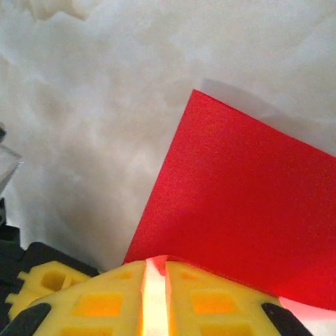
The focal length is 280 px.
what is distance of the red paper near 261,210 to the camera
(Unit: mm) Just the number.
93
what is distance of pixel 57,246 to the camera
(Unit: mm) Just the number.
166
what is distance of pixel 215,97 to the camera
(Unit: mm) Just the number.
95
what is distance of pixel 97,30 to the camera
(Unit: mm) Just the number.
115
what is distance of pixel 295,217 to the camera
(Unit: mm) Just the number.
89
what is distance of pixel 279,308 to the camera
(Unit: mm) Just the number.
63
